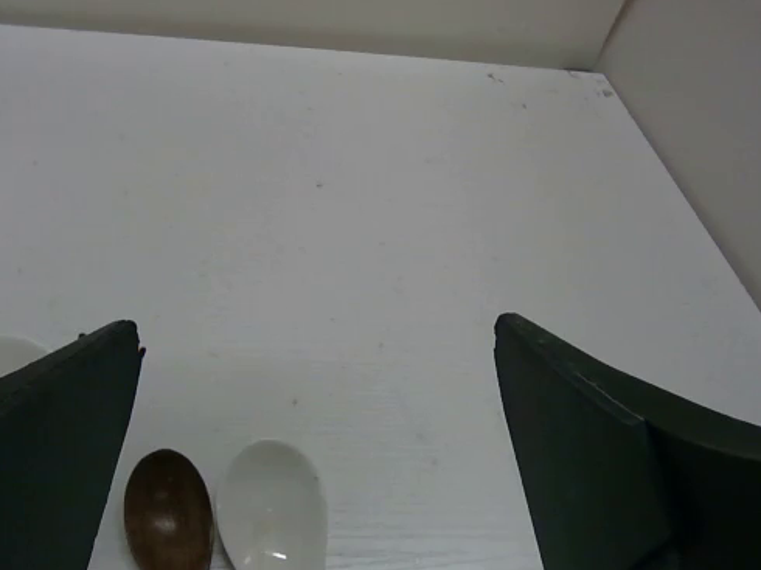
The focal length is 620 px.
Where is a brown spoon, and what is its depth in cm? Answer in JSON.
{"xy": [168, 503], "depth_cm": 23.4}
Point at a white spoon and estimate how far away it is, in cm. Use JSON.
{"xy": [271, 514], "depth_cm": 25.0}
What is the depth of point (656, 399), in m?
0.089
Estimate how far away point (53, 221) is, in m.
0.343
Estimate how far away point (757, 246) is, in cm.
38.1
